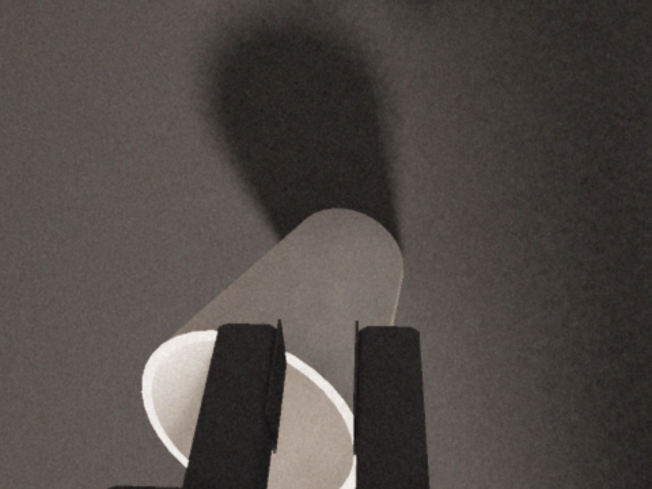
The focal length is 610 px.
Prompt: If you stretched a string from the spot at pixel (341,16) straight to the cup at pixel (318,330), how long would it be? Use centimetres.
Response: 10.3 cm.

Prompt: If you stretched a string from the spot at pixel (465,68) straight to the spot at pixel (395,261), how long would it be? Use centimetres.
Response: 7.2 cm.

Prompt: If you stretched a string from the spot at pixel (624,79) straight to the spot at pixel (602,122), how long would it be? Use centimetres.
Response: 1.4 cm.

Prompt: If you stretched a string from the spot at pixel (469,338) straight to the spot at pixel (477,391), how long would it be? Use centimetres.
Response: 2.8 cm.

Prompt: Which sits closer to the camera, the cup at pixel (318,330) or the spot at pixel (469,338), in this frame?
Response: The cup at pixel (318,330).

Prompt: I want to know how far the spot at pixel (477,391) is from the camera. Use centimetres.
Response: 25.4 cm.

